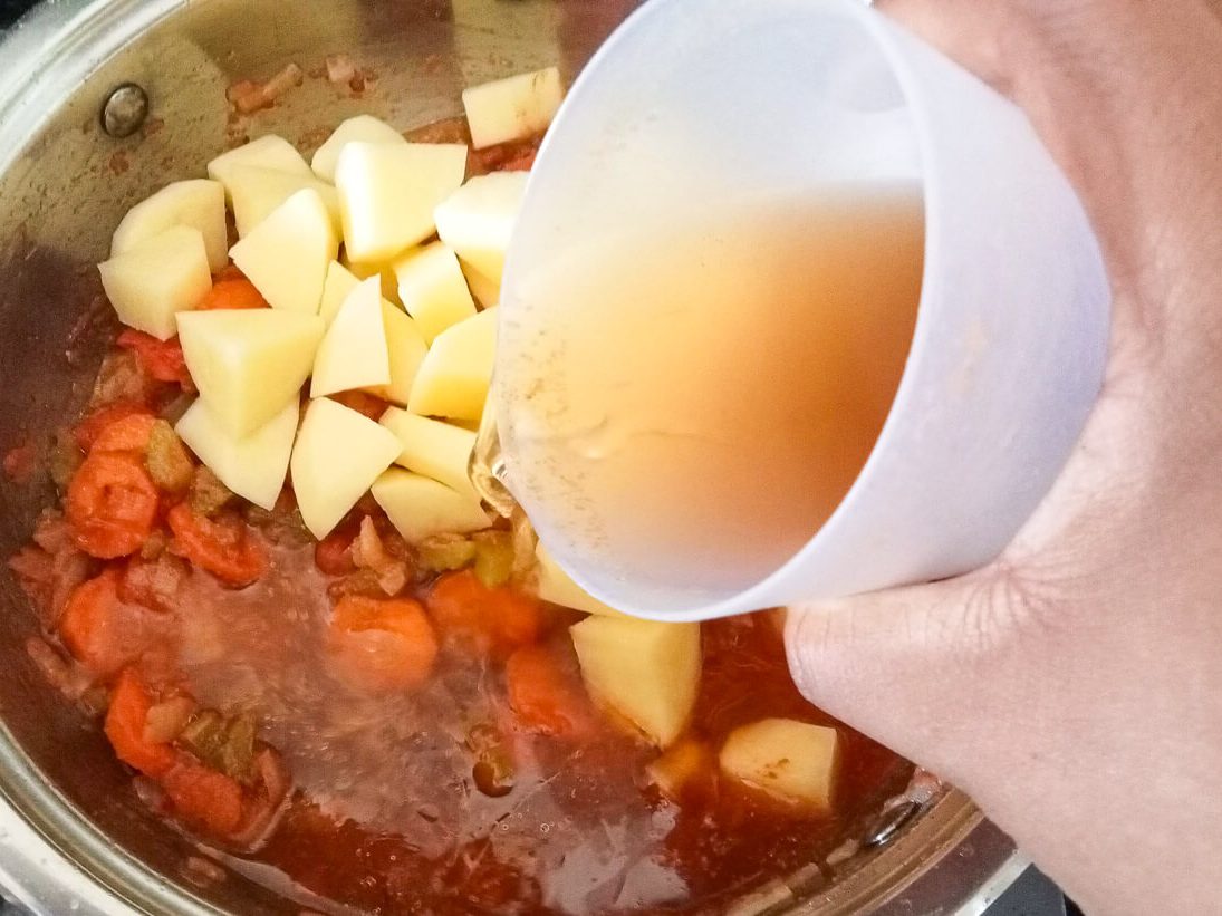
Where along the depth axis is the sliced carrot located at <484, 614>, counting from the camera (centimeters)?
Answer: 34.0 cm
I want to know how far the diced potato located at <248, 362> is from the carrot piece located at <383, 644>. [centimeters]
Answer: 6.2 cm
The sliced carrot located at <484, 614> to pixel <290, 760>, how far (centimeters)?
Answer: 4.8 cm
